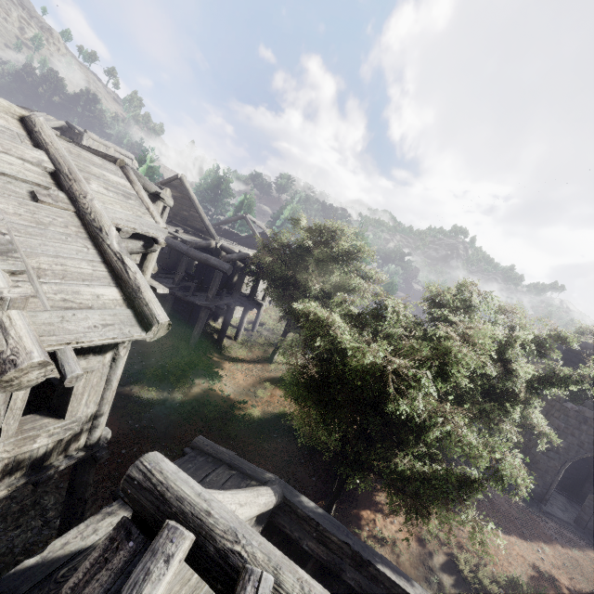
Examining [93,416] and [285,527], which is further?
[285,527]

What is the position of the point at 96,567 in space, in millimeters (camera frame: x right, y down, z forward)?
(-1529, 2059, 2260)

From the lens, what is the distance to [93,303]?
16.6 ft

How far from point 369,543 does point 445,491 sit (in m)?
4.22

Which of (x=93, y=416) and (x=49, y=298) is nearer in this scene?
(x=49, y=298)

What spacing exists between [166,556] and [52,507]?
976cm

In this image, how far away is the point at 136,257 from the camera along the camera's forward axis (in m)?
11.3

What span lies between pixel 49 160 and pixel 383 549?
46.5 ft

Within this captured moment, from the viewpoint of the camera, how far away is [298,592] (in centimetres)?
204

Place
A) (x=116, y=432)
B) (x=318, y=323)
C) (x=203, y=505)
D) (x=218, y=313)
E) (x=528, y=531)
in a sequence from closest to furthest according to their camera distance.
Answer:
(x=203, y=505)
(x=318, y=323)
(x=116, y=432)
(x=528, y=531)
(x=218, y=313)

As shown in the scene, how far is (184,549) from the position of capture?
1.94 meters

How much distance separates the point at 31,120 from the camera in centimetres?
672

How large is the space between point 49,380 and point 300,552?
261 inches

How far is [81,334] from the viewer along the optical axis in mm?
4414

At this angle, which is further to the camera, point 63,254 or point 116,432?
point 116,432

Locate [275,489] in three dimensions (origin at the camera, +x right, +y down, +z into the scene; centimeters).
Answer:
(-47, 416, 641)

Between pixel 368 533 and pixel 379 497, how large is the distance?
160 centimetres

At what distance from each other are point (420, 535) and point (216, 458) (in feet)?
26.6

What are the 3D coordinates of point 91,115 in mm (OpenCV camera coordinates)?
(-45728, -40360, 66062)

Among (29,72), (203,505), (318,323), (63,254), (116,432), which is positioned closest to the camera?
(203,505)

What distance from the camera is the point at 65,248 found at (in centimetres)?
534

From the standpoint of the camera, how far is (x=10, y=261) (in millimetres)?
4223

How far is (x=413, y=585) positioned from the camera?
5.96 m
